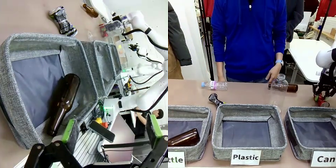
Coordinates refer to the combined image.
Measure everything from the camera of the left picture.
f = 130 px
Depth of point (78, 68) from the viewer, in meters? 0.44 meters
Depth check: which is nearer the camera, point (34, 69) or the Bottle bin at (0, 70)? the Bottle bin at (0, 70)
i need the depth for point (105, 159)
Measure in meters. 0.74 meters
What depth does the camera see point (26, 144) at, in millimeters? 218 millimeters
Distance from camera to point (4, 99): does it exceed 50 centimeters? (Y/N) N
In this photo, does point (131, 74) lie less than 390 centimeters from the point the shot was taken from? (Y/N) Y
